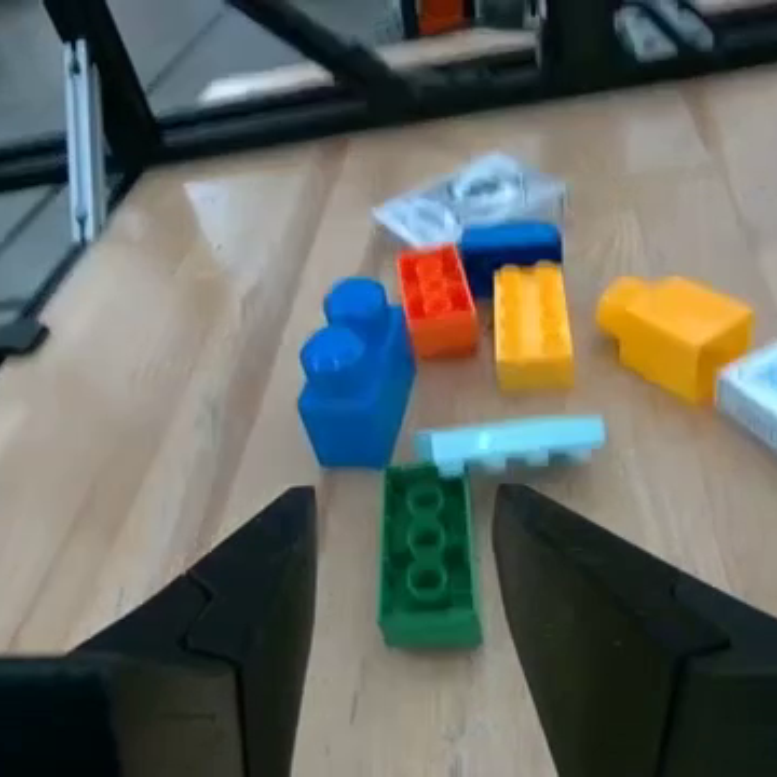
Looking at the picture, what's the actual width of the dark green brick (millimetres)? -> 31
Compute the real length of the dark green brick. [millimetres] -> 65
